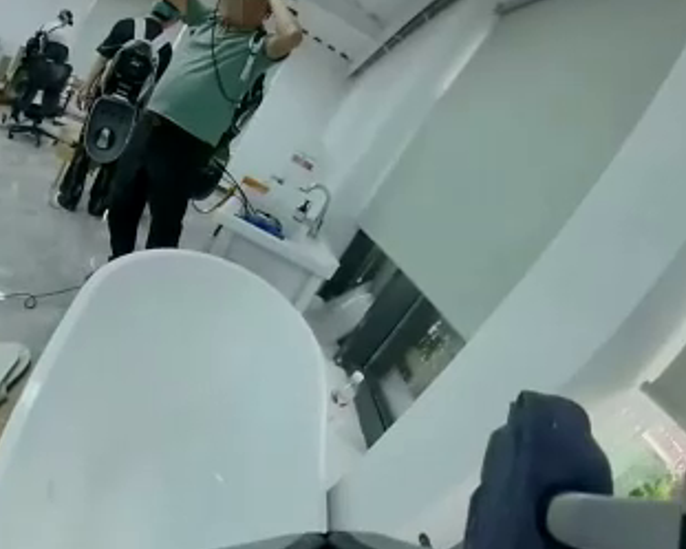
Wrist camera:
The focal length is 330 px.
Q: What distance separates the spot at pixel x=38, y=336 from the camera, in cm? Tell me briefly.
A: Approximately 117.7 cm.
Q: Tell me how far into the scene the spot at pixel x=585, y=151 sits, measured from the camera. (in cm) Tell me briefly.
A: Looks like 80.3 cm.
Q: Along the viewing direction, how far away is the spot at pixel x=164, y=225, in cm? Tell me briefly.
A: Roughly 157.2 cm.
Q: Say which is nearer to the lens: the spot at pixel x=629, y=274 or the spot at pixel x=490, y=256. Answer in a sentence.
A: The spot at pixel x=629, y=274 is in front.
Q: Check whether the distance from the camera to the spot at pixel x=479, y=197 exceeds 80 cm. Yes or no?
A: Yes.
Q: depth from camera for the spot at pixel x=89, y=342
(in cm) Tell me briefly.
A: 66.3 cm from the camera.
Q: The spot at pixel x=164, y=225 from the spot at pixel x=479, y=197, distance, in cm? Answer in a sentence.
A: They're about 139.7 cm apart.
